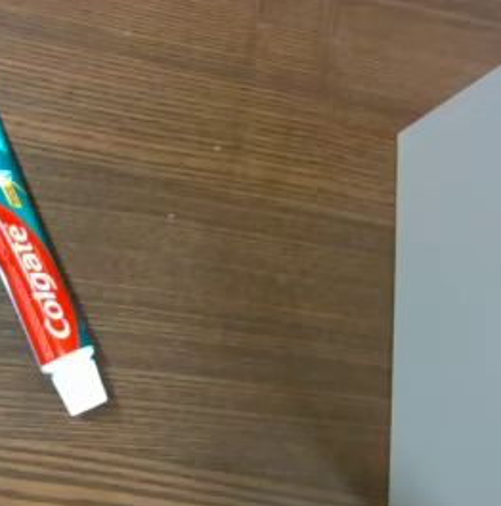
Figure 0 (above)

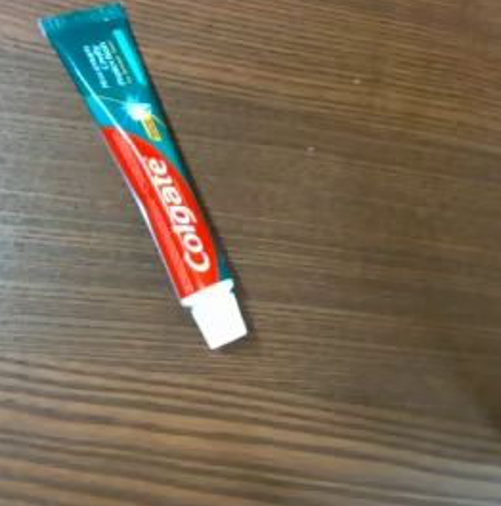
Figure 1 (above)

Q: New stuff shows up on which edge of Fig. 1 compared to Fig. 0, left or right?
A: left
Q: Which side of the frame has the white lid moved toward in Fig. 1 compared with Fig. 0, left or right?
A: right
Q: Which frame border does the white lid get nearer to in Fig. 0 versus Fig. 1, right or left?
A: left
